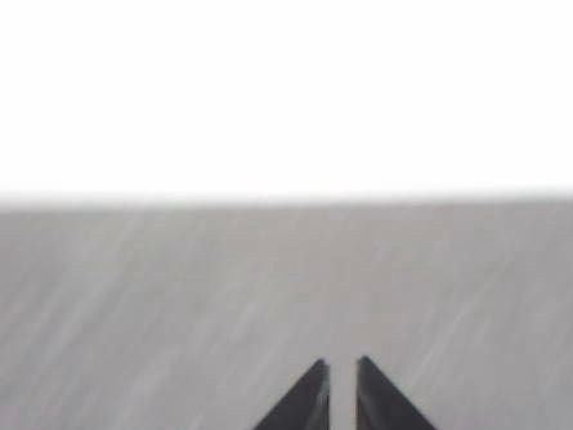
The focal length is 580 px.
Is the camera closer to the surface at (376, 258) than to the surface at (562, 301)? No.
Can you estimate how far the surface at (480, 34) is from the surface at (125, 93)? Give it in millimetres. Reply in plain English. About 433 millimeters, straight-line.
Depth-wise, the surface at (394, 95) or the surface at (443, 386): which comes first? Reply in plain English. The surface at (443, 386) sits closer.
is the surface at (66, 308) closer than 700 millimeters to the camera Yes.
